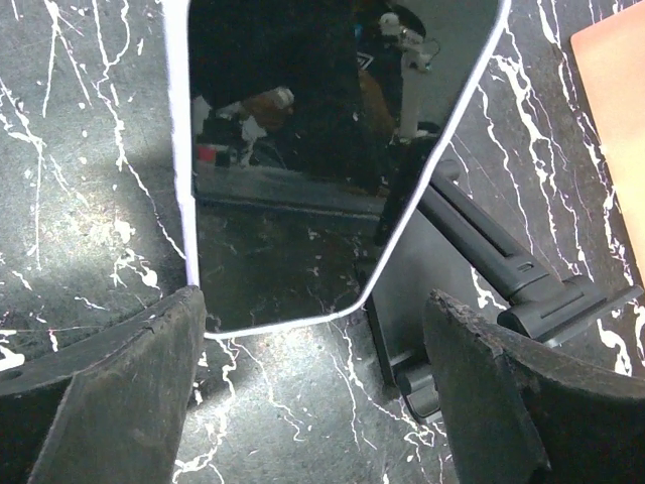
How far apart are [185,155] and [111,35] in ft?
0.378

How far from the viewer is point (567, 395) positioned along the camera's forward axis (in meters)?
0.064

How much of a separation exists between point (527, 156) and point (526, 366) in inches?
9.86

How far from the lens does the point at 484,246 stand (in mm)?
185

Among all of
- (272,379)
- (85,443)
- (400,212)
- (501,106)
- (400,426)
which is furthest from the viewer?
(501,106)

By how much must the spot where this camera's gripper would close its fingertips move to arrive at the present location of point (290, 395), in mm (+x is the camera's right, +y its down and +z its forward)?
(-12, 53, 56)

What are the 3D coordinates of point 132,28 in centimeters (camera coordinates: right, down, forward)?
(-8.0, -8.9, 18.1)

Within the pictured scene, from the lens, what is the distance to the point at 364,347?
226 mm

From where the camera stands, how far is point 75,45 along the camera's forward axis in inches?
6.72

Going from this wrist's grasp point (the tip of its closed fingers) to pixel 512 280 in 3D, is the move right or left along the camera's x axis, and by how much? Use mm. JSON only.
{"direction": "right", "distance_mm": 79}

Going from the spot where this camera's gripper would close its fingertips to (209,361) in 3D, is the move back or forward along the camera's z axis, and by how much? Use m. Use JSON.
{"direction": "forward", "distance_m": 0.039}

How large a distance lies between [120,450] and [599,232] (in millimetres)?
353

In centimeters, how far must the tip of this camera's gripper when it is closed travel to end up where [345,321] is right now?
7.7

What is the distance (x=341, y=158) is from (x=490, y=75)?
218 millimetres

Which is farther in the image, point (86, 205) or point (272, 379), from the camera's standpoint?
point (272, 379)

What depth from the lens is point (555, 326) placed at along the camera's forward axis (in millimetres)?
156

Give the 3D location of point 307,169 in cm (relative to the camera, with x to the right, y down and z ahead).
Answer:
(-0.4, -1.9, 11.3)

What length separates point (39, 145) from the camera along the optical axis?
16.3 cm

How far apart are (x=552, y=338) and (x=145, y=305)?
15.4 cm

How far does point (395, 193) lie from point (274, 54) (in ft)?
0.183

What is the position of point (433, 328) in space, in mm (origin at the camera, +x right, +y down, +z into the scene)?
(35, 27, 137)

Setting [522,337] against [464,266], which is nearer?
[522,337]

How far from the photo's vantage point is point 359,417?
22.2 cm

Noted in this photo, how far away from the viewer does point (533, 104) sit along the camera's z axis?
302mm

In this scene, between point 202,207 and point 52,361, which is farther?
point 202,207

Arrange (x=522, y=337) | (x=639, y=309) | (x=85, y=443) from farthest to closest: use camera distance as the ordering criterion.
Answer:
(x=639, y=309), (x=522, y=337), (x=85, y=443)

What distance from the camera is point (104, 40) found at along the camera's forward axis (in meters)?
0.176
